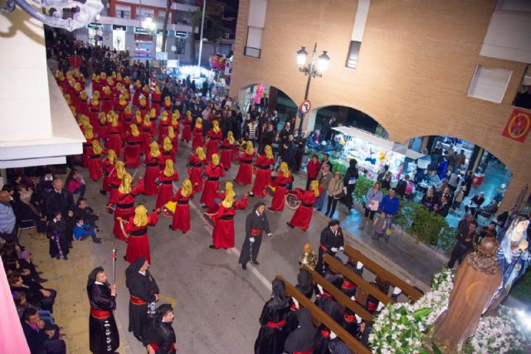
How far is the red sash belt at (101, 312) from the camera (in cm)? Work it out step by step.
Edges: (90, 311), (110, 316)
True size ≈ 31.5 cm
Size in the image = sqrt((110 - 90)^2 + (316 - 311)^2) = 21 px
Focal length ≈ 370 px
Depth = focal length * true size / size in the image = 370 * 31.5 / 21 = 555.0 cm
